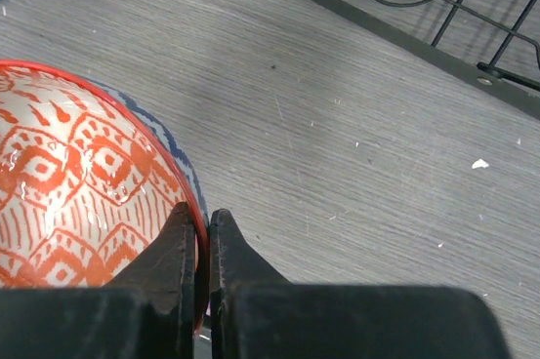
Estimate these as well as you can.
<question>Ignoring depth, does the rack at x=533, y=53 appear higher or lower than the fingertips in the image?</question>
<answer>In the image, the rack at x=533, y=53 appears higher than the fingertips.</answer>
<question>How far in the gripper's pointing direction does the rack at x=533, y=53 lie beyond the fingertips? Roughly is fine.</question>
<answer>Still 14 cm.</answer>
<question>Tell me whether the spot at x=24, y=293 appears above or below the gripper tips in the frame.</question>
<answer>In the frame, the spot at x=24, y=293 is below the gripper tips.</answer>
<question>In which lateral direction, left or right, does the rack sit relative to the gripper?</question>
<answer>From what I can see, right.</answer>
